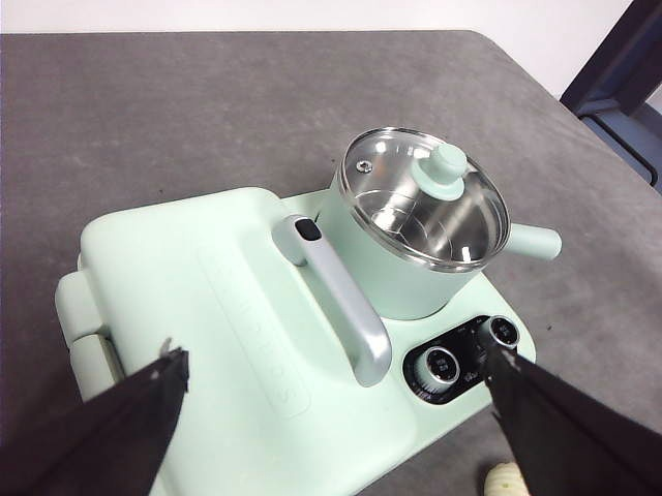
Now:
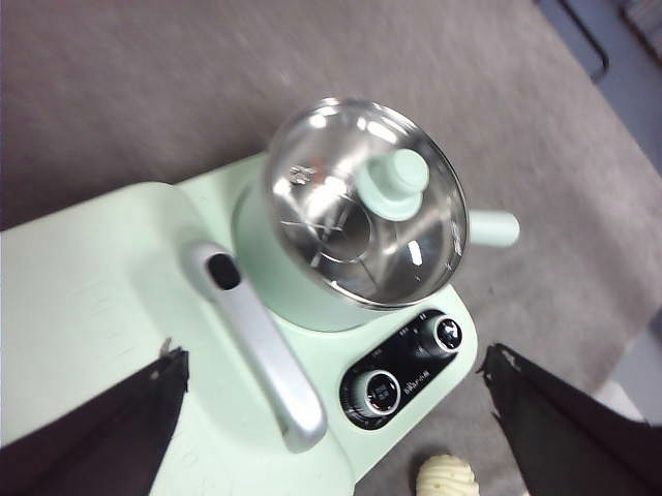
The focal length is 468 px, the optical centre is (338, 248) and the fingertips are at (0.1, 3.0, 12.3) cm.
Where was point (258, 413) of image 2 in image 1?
[333, 349]
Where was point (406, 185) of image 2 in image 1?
[450, 165]
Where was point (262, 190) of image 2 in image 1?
[336, 181]
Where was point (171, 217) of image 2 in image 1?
[267, 208]
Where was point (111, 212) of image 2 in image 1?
[224, 202]
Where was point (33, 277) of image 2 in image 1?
[168, 235]
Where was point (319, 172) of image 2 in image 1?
[381, 193]
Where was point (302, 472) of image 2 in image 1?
[372, 402]
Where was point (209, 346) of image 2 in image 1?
[295, 296]
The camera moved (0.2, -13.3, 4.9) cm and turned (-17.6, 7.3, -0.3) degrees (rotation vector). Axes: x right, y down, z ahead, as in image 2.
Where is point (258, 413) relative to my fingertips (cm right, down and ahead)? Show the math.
In image 1: (333, 349)
Lens distortion: small
Without the rotation = (333, 349) rotated by (17.6, -7.3, 0.3) degrees = (273, 203)
Disparity in y = 203 − 413 = -210 px
Pixels from centre = 203 − 248 = -45 px
Depth = (focal length × move down − pixels from centre × move ahead) / disparity = (468 × (-13.3) − (-45) × 4.9) / (-210) = (-6224.4 − (-220.5)) / (-210) = -6003.9 / (-210) = 28.6 cm
Right of the camera = (x − centre x) × depth / focal length = (258 − 338) × 28.6 / 468 = -4.9 cm
Down from the camera = (y − centre y) × depth / focal length = (413 − 248) × 28.6 / 468 = 10.1 cm
From the fingertips = (right, down, depth) − fingertips = (-4.9, 10.1, 28.6) − (0.1, 3.0, 12.3) = (-5.0, 7.1, 16.3) cm
Between the fingers? no
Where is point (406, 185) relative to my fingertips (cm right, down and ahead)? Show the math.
In image 1: (450, 165)
Lens distortion: small
Without the rotation = (450, 165) rotated by (17.6, -7.3, 0.3) degrees = (398, 7)
Disparity in y = 7 − 185 = -178 px
Pixels from centre = 7 − 248 = -241 px
Depth = (focal length × move down − pixels from centre × move ahead) / disparity = (468 × (-13.3) − (-241) × 4.9) / (-178) = (-6224.4 − (-1180.9)) / (-178) = -5043.5 / (-178) = 28.3 cm
Right of the camera = (x − centre x) × depth / focal length = (406 − 338) × 28.3 / 468 = 4.1 cm
Down from the camera = (y − centre y) × depth / focal length = (185 − 248) × 28.3 / 468 = -3.8 cm
From the fingertips = (right, down, depth) − fingertips = (4.1, -3.8, 28.3) − (0.1, 3.0, 12.3) = (4.0, -6.8, 16.0) cm
Between the fingers? no
